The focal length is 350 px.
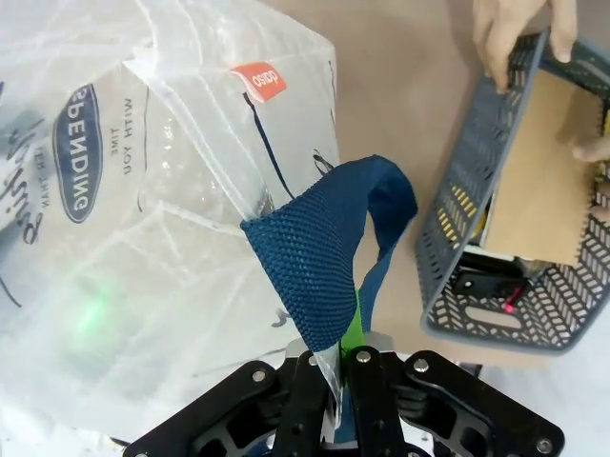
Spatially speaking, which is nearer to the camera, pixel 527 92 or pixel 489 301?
pixel 527 92

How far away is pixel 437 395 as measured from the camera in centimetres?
8.5

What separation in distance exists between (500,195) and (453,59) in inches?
6.30

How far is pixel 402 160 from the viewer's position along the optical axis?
0.37m

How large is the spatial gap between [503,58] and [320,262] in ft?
0.86

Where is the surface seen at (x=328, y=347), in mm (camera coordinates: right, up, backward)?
(6, -32, -95)

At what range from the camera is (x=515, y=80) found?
0.23 metres

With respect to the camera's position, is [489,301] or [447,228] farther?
[489,301]

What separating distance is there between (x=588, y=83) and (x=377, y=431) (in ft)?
1.40

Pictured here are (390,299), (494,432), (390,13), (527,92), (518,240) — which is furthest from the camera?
(390,299)

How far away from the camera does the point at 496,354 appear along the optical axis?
514mm

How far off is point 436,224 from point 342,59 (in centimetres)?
20.1

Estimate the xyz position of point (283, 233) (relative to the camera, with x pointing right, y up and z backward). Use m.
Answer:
(-0.005, 0.000, -0.085)

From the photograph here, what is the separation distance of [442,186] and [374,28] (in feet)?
0.62

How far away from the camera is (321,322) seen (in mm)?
93

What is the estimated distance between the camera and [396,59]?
0.32 meters

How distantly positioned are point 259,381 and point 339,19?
0.34 m

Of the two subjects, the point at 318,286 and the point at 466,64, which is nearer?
the point at 318,286

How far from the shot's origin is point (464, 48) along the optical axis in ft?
0.99

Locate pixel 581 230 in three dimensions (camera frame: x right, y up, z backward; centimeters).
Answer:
(35.8, 0.6, -34.8)

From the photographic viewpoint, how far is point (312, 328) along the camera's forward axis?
9.3 centimetres

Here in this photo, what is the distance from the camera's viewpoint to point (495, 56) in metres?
0.23

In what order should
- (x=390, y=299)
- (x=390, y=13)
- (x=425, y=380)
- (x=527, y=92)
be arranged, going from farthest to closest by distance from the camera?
(x=390, y=299)
(x=390, y=13)
(x=527, y=92)
(x=425, y=380)
